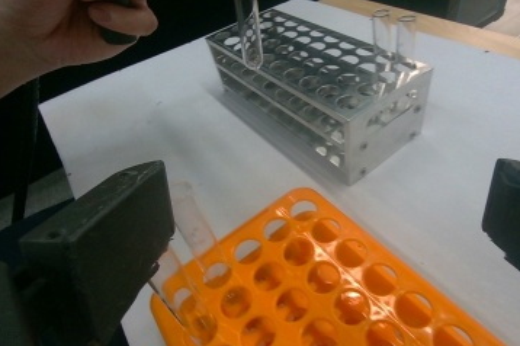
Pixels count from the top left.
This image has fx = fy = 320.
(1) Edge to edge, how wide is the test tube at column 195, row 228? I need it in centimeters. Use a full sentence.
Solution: The test tube at column 195, row 228 measures 1.3 cm across.
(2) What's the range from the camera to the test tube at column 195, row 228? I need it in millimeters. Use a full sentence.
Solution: From the viewpoint of this photo, the test tube at column 195, row 228 is 154 mm away.
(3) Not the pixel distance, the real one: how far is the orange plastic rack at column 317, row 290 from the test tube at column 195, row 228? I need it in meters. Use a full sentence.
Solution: From the orange plastic rack at column 317, row 290 to the test tube at column 195, row 228 it is 0.075 m.
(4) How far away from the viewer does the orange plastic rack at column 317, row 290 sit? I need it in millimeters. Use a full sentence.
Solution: In this image, the depth of the orange plastic rack at column 317, row 290 is roughly 176 mm.
